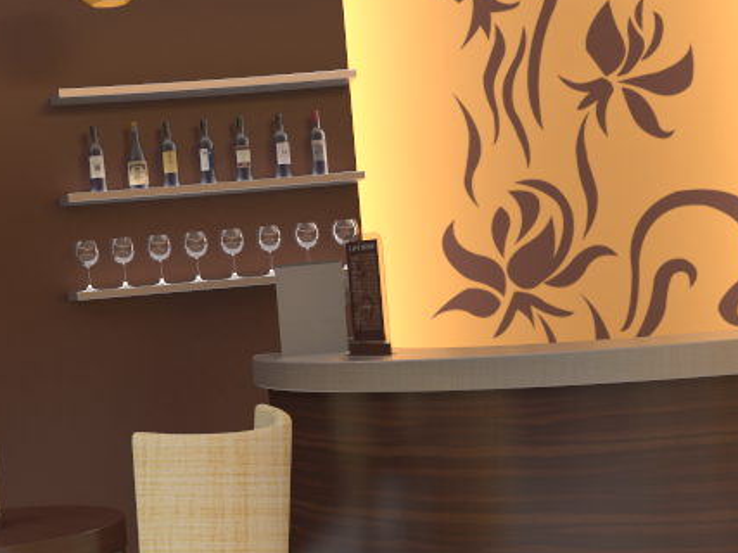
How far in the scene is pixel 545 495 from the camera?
4.61m

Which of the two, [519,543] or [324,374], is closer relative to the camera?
[519,543]

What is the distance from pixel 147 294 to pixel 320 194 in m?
0.91

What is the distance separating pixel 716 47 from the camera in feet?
25.4

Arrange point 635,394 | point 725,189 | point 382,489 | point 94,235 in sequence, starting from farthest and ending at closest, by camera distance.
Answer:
point 725,189, point 94,235, point 382,489, point 635,394

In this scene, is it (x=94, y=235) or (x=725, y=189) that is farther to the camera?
(x=725, y=189)

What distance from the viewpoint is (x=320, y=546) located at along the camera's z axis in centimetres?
523

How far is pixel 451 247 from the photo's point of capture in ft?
25.6

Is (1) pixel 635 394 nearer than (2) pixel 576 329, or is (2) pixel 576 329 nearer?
(1) pixel 635 394

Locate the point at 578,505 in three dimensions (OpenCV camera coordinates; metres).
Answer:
(0.61, 0.68, 4.58)

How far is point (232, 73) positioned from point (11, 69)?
0.99 metres

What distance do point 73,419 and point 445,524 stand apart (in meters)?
2.46

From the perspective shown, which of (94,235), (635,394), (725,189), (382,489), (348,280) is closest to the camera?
(635,394)

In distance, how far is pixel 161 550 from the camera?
154 inches

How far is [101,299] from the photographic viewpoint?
22.1ft

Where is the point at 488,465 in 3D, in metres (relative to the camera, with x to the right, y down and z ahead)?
(0.36, 0.57, 4.69)

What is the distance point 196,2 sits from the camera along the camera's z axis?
6.91 m

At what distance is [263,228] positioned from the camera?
679cm

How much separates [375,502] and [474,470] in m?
0.41

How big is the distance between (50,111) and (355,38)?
5.87 feet

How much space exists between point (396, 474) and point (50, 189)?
100 inches

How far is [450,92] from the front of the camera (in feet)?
25.6

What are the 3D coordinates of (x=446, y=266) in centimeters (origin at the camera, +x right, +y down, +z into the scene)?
(38, -5, 779)
